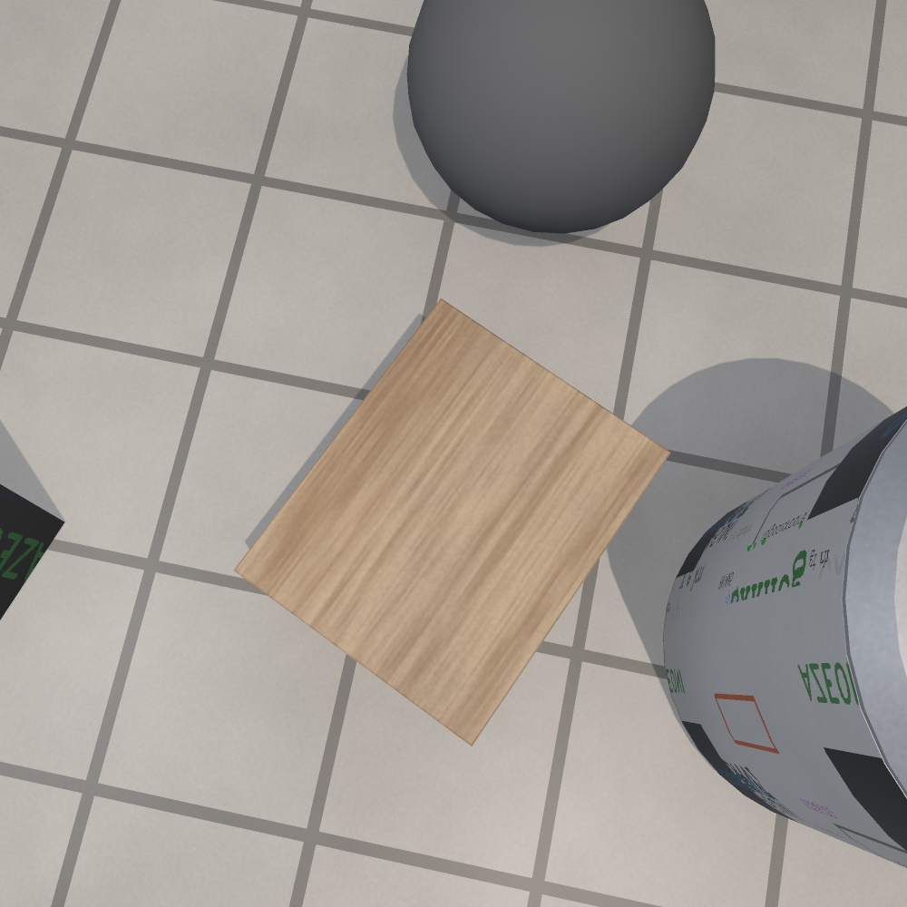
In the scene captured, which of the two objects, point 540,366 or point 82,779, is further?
point 82,779

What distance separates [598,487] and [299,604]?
0.198ft

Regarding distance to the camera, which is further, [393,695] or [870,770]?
[393,695]

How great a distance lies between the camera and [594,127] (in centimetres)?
18.6

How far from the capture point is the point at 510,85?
0.604 feet

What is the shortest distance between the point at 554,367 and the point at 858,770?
0.425 feet

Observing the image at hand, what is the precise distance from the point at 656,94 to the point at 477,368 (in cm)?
6.3

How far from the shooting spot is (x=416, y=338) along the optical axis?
0.627ft

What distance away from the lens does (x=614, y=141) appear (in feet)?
0.619

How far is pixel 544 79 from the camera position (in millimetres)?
182

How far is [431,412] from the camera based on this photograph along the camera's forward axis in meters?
0.188

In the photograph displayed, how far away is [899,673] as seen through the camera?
0.360 feet

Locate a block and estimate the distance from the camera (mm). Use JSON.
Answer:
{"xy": [453, 519], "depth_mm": 183}

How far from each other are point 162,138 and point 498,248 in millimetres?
90

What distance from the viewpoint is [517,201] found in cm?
20.2

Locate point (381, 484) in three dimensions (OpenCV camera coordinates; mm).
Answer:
(-14, 6, 184)

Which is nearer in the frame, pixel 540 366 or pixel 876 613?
pixel 876 613

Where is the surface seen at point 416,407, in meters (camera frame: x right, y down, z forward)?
(-0.007, -0.009, 0.188)
